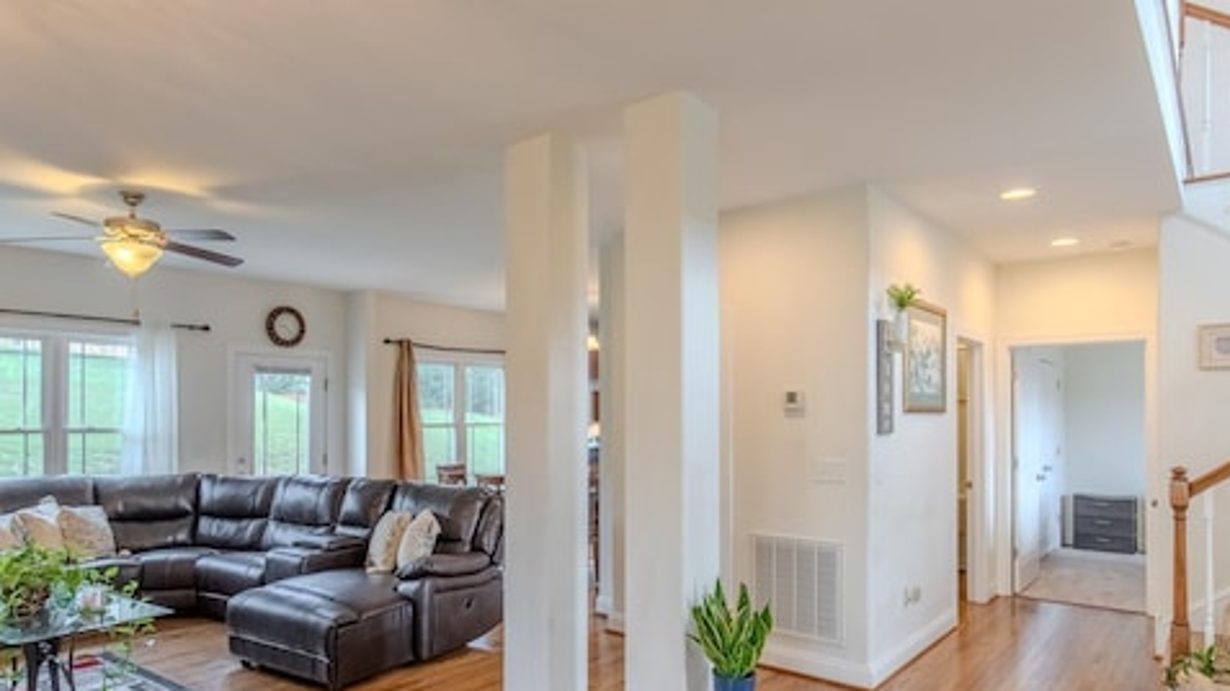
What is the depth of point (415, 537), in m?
4.96
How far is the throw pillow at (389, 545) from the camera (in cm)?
509.4
